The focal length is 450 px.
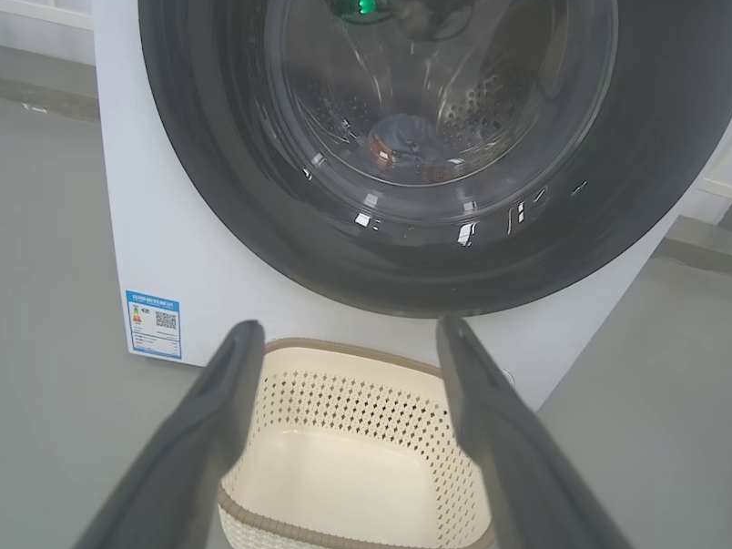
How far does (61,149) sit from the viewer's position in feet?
3.567

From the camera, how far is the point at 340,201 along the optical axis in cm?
47.0

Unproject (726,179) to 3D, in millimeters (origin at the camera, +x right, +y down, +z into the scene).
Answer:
(1167, -305, 1412)

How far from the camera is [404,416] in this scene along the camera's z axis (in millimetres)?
591

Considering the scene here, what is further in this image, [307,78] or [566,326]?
[566,326]

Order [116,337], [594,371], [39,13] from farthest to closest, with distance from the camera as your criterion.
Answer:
[39,13] → [594,371] → [116,337]

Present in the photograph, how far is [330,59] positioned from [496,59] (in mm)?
159

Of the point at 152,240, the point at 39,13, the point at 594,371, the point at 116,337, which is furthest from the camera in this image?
the point at 39,13

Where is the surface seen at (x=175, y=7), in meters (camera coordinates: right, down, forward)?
(-0.149, -0.209, 0.348)

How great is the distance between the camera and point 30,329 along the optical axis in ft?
2.087

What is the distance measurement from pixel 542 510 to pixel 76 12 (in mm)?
1592

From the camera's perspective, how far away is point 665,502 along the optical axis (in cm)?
64.7

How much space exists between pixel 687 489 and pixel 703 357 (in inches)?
17.35

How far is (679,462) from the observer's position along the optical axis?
0.717 metres

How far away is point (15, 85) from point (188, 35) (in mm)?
1203

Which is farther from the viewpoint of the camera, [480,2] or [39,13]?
[39,13]

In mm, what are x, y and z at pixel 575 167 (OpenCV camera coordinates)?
(196, -99, 415)

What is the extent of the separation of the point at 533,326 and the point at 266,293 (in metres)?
0.335

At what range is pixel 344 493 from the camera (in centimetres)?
55.2

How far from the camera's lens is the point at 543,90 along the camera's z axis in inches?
16.71

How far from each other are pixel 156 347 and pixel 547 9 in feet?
1.954

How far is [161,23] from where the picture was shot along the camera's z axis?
35.7 cm

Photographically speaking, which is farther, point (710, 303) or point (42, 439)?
point (710, 303)
